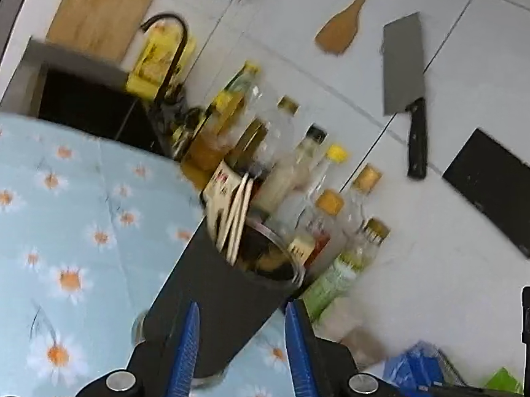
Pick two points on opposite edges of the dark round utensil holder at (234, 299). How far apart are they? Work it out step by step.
Real span ~ 10.0 cm
Opposite edges: (177, 261), (261, 326)
Span in pixels = sqrt((261 - 177)**2 + (326 - 261)**2) = 106 px
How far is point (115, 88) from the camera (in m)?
1.04
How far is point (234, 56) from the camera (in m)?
0.99
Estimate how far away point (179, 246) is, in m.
0.58
